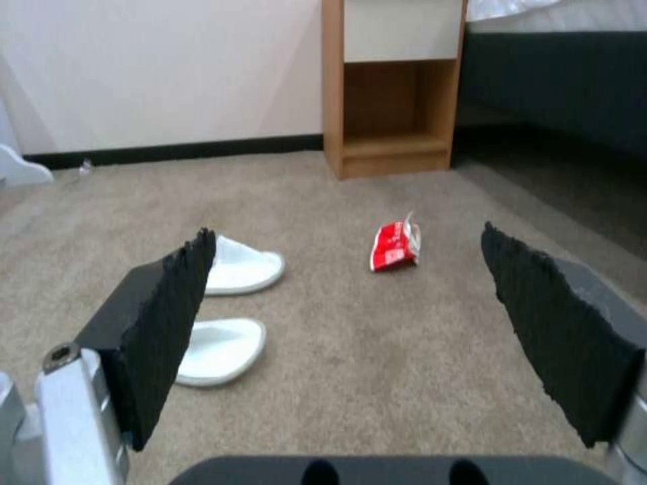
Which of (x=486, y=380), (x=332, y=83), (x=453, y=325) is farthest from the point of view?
(x=332, y=83)

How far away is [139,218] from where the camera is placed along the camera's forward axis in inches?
34.85

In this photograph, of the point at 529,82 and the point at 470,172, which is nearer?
the point at 529,82

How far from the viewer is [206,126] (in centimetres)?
125.5

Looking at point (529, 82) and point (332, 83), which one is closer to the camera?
point (529, 82)

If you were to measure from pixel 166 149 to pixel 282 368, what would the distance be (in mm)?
1025

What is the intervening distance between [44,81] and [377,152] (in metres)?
1.147

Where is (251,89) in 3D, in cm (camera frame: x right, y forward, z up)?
(-27.2, 123.5, 43.3)

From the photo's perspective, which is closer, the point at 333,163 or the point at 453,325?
the point at 453,325

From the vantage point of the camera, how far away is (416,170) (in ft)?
3.663

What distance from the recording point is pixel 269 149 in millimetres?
1321

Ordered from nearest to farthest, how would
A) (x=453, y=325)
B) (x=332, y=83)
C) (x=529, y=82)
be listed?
1. (x=453, y=325)
2. (x=529, y=82)
3. (x=332, y=83)

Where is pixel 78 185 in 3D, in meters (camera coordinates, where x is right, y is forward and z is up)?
(-0.818, 1.092, 0.143)

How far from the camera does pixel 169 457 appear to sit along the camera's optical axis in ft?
1.265

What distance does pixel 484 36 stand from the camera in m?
0.926

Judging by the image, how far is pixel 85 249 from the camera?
0.764 metres

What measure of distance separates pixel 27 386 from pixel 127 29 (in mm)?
972

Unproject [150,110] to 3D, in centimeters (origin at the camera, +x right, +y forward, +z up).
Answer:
(-63.5, 120.3, 36.5)

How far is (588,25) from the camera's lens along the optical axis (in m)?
0.648

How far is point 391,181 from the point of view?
1057 millimetres

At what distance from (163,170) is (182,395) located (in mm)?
909

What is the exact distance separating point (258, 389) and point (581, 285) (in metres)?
0.432

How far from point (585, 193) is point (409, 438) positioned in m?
0.902
